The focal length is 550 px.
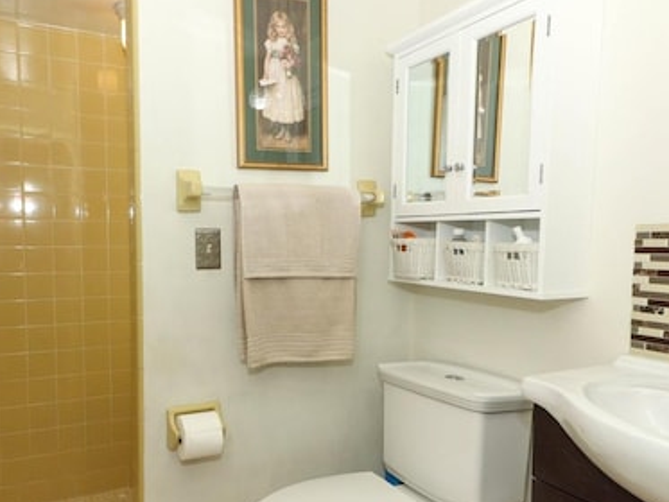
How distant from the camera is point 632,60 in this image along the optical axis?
1.38 meters

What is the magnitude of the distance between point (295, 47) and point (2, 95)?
125 cm

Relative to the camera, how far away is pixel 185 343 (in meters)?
1.66

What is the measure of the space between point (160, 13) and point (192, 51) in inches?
5.3

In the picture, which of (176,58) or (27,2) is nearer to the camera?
(176,58)

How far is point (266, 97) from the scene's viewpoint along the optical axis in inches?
68.0

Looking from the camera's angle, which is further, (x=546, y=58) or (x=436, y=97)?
(x=436, y=97)

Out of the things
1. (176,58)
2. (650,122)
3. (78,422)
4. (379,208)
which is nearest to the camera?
(650,122)

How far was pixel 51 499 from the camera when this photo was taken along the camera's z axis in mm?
2259

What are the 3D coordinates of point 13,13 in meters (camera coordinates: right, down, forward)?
(-1.27, -0.94, 2.08)

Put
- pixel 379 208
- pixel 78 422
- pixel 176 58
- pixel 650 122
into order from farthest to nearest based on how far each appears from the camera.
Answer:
pixel 78 422, pixel 379 208, pixel 176 58, pixel 650 122

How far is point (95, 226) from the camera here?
2.32 metres

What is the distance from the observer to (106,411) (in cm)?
238

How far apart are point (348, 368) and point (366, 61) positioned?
1.06 meters

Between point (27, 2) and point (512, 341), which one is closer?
point (512, 341)

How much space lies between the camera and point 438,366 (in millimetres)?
1846

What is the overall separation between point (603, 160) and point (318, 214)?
0.77 meters

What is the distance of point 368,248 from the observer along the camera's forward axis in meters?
1.94

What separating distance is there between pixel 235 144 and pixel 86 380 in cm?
135

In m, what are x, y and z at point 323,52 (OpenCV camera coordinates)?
(-0.04, -0.64, 1.81)

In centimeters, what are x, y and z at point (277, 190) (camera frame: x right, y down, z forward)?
(-18, -18, 167)

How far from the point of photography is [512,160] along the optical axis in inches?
58.4

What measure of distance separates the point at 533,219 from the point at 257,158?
823mm
